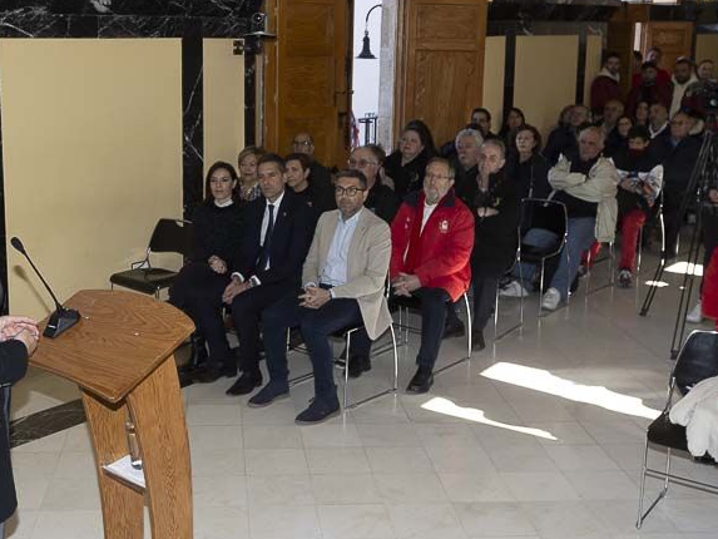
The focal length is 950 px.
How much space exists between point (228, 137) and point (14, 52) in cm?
183

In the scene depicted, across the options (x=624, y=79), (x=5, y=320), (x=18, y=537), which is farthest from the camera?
(x=624, y=79)

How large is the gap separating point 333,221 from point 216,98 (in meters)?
1.78

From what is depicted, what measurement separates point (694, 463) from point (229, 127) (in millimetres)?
3702

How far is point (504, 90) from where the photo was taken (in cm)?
960

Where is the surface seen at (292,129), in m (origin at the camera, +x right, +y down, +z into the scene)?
(-0.50, -1.06, 7.10)

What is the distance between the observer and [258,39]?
6645 mm

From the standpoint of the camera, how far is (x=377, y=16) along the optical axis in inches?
335

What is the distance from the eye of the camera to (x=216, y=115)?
653cm

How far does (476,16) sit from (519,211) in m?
3.16

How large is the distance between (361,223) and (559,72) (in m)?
6.06

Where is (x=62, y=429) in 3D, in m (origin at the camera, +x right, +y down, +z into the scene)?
(-1.47, 0.79, 4.67)

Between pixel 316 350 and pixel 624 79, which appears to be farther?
pixel 624 79

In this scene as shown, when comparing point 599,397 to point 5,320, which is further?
point 599,397

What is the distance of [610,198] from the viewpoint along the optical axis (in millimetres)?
7181

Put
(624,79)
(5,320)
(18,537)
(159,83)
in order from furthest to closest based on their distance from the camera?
1. (624,79)
2. (159,83)
3. (18,537)
4. (5,320)

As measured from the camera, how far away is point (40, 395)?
5.07 meters

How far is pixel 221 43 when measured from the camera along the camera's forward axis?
21.1ft

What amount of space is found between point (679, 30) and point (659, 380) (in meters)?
8.00

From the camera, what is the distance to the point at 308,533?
12.6ft

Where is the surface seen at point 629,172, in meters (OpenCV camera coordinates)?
(2.25, -0.83, 8.17)

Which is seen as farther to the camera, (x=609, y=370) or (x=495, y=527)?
(x=609, y=370)

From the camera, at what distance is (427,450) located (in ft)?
15.2
